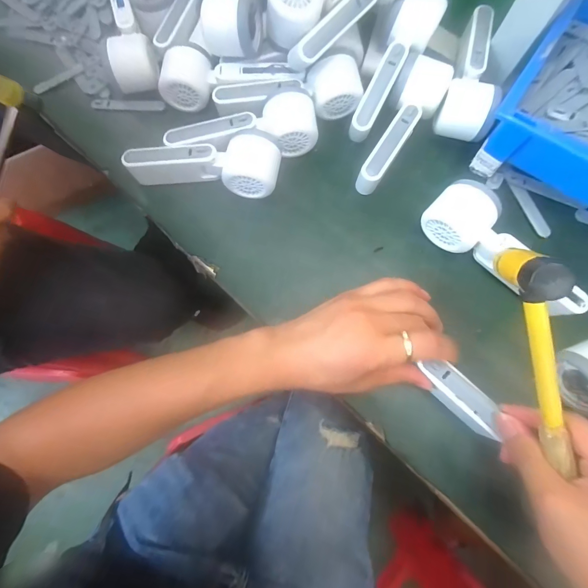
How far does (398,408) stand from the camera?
35.3cm

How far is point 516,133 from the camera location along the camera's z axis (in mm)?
336

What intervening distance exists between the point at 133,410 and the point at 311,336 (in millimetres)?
167

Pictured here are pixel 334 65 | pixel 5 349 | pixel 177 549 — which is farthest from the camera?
pixel 5 349

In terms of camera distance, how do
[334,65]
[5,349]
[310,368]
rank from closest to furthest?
[310,368]
[334,65]
[5,349]

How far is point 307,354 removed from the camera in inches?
11.49

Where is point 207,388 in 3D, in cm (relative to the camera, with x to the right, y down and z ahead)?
(-7.4, 7.9, 29.7)

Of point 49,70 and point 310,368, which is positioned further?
point 49,70

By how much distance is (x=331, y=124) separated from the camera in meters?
0.407

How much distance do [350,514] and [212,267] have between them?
33.6cm

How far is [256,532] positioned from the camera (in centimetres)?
43.5

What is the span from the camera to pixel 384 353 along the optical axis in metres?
0.264

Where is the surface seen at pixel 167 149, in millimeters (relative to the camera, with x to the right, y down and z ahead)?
(-139, -159, 366)

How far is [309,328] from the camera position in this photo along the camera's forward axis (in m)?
0.301

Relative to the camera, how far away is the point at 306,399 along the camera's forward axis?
48.2 centimetres

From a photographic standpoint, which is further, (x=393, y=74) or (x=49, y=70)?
(x=49, y=70)

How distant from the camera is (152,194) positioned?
388mm

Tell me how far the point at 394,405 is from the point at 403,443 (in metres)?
0.035

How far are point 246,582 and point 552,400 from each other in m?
0.371

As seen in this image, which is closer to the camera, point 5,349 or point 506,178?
point 506,178

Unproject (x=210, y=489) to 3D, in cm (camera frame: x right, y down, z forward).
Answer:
(-10.6, 24.4, 44.8)

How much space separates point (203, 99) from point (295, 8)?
13.7 cm

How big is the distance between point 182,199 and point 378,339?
268mm
